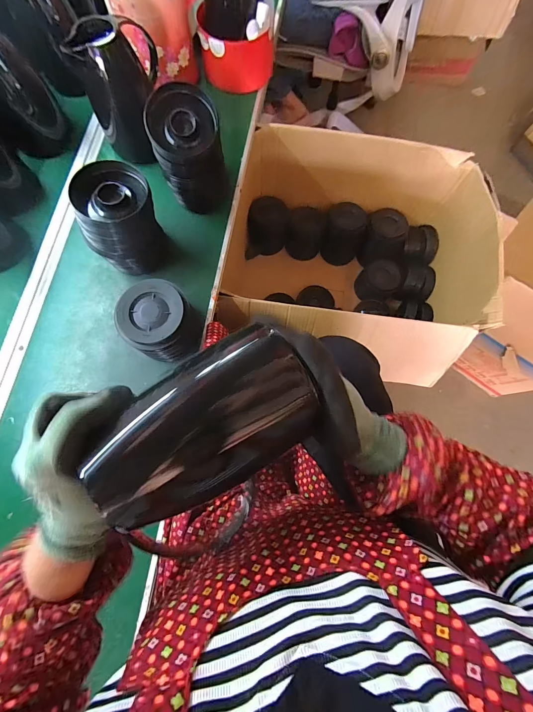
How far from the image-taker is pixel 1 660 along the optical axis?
0.744ft

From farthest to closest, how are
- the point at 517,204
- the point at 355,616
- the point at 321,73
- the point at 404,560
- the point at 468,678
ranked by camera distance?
the point at 517,204, the point at 321,73, the point at 404,560, the point at 355,616, the point at 468,678

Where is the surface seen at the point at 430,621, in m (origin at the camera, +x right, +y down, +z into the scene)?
(0.112, 0.180, 0.205)

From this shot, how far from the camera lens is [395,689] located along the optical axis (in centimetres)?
17.7

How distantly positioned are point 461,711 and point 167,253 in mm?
710

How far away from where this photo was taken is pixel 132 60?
557 millimetres

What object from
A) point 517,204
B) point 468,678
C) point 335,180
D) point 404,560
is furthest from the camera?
point 517,204

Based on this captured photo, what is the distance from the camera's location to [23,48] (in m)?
0.657

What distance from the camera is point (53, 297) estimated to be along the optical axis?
61.3 centimetres

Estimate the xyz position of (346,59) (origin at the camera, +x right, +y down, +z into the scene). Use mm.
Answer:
(297, -1099, 1115)

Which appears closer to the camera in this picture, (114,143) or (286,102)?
(114,143)

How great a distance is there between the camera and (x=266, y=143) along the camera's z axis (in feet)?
2.659

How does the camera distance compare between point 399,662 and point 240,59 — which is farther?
point 240,59

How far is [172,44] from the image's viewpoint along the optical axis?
647mm

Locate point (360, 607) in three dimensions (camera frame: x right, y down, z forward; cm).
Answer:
(6.9, 18.4, 22.1)

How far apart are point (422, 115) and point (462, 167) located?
1.479m

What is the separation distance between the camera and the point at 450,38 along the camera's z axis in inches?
60.12

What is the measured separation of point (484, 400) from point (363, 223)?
38.36 inches

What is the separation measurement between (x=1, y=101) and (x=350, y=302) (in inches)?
37.78

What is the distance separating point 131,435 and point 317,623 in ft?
0.644

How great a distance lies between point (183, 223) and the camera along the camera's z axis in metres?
0.671

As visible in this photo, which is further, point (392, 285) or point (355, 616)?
point (392, 285)

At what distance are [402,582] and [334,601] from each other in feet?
0.179
